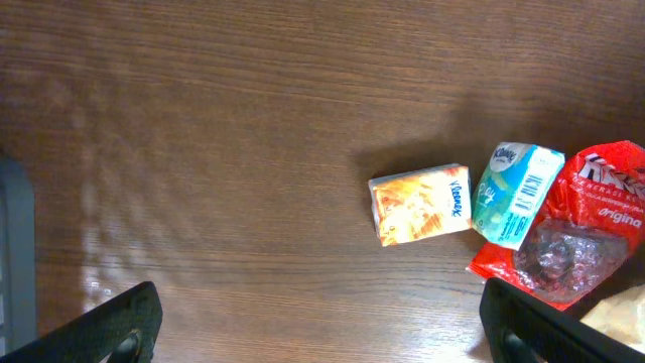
(1) Distance of point (x=439, y=77) from the lens? Tell me briefly.
Solution: Around 26.4 centimeters.
(2) depth from camera for point (x=571, y=51)
Tell me briefly.
Solution: I'd say 26.2 centimeters.
(3) Quick check: how far is point (x=109, y=125) from point (x=196, y=270)? Tell me briefly.
Solution: 14.4 centimeters
(4) Depth reading at point (x=331, y=217)? Tell me briefly.
Solution: It's 28.6 centimeters away.
